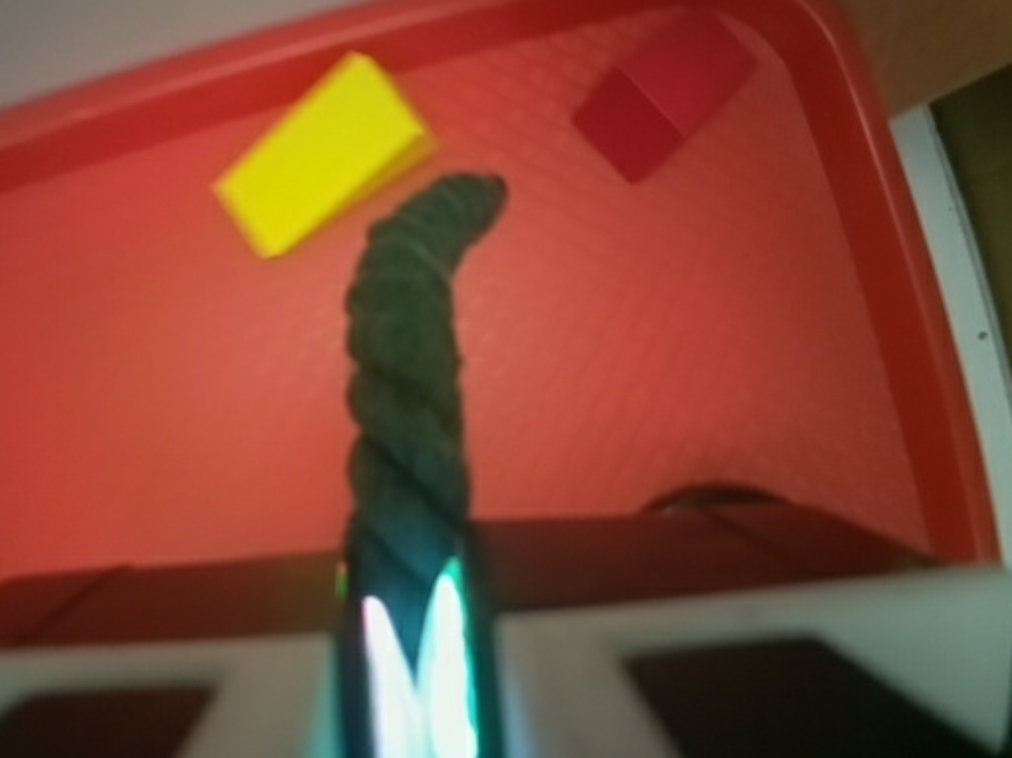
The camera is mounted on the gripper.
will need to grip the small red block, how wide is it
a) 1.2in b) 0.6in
a
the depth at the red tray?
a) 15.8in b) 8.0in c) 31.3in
b
